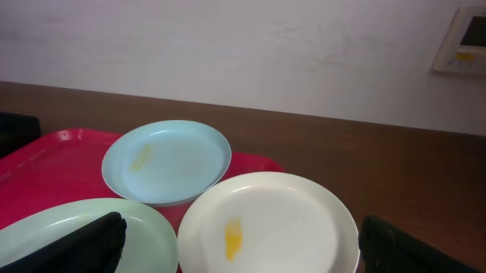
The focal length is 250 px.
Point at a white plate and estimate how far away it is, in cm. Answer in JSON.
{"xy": [269, 209], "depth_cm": 30.2}
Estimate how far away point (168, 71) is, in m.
0.611
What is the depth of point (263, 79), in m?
0.591
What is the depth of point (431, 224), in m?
0.327
